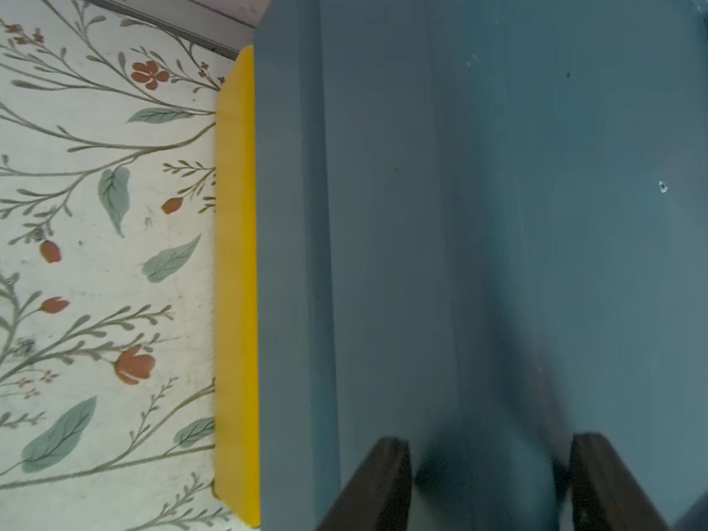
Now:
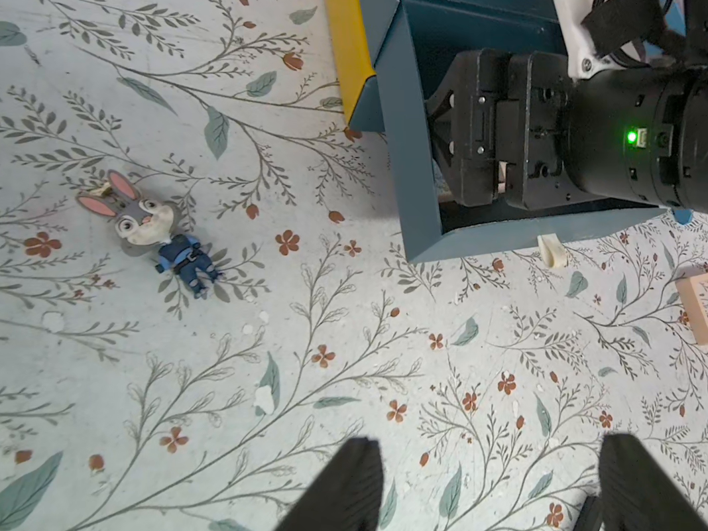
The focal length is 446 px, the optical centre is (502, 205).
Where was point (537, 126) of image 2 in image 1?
out of view
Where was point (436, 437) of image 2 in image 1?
out of view
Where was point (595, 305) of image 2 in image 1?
out of view
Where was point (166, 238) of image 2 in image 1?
out of view
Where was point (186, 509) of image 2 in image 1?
out of view
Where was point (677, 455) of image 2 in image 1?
out of view
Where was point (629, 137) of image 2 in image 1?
out of view
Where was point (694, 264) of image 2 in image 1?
hidden
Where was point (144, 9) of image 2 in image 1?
out of view
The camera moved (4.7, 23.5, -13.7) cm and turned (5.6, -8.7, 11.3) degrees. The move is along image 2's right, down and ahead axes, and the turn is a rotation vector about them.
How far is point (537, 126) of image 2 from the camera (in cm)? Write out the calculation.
In image 1: out of view, so can't triangulate
Depth by eye ≈ 20.5 cm
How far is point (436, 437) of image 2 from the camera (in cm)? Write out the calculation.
In image 1: out of view, so can't triangulate
Depth by eye ≈ 31.6 cm
